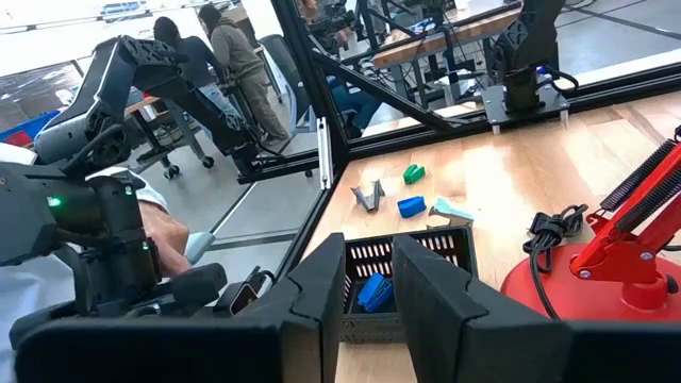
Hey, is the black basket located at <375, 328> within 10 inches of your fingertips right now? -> yes
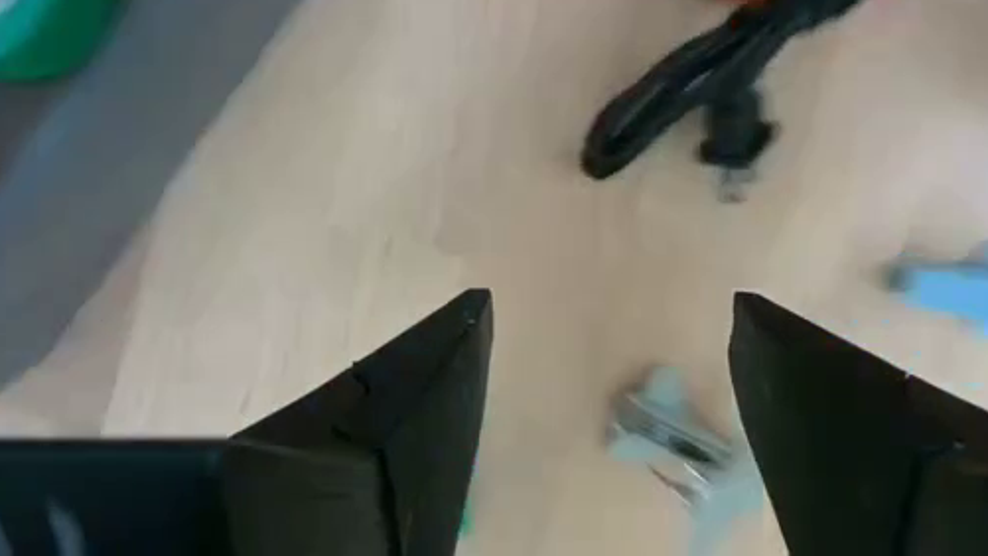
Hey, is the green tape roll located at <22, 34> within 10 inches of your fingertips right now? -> yes
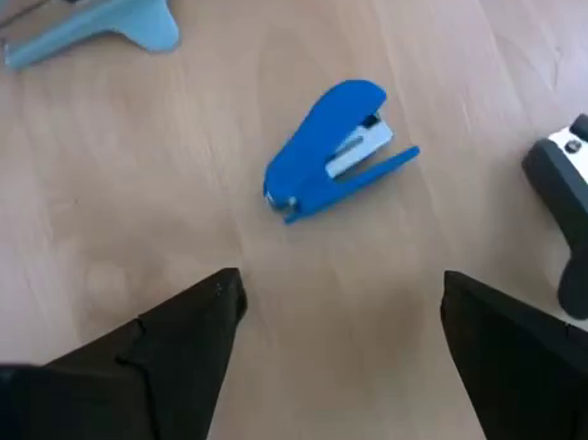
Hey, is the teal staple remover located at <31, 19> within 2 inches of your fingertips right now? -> no
